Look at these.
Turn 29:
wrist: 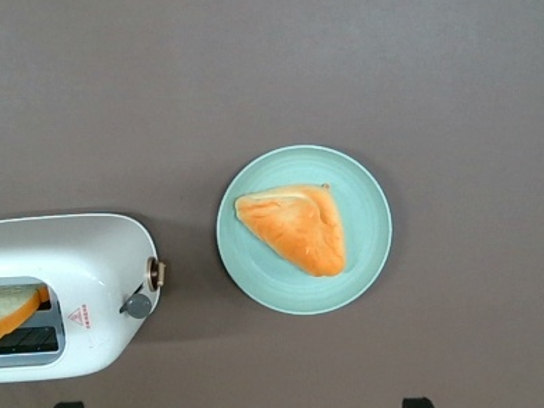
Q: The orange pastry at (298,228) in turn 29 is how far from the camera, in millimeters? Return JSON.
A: {"value_mm": 588}
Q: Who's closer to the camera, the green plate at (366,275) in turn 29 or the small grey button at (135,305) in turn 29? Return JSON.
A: {"value": "small grey button"}
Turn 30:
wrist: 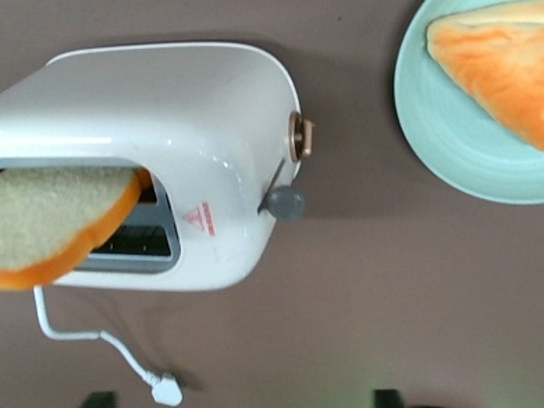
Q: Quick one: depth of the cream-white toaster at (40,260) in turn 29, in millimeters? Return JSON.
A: {"value_mm": 490}
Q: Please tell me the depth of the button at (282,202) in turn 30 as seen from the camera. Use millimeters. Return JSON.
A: {"value_mm": 327}
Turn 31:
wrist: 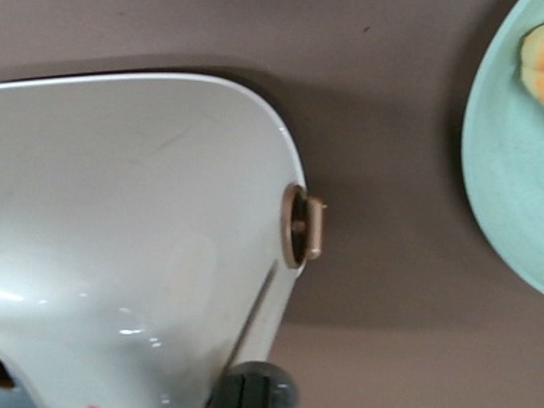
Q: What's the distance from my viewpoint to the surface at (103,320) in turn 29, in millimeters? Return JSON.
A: {"value_mm": 496}
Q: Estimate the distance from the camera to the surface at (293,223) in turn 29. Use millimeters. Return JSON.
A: {"value_mm": 588}
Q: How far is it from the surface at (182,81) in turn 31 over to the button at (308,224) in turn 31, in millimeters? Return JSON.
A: {"value_mm": 87}
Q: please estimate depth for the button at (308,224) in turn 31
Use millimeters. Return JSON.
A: {"value_mm": 245}
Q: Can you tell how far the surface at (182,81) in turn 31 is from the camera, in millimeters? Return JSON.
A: {"value_mm": 246}
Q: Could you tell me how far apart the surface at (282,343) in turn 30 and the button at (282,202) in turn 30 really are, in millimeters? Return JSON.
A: {"value_mm": 320}
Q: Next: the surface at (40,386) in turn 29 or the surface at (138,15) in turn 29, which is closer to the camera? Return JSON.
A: {"value": "surface at (138,15) in turn 29"}
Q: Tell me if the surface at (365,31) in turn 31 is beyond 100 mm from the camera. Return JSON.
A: {"value": true}
